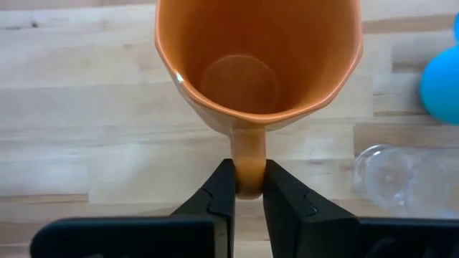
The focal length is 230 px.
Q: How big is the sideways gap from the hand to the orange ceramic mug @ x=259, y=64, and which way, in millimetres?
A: right by 7
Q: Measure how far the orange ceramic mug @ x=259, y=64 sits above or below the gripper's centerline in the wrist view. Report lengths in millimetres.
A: up by 45
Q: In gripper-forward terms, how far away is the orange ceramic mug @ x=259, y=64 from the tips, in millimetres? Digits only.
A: 49
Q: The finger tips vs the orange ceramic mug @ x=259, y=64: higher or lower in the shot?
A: lower
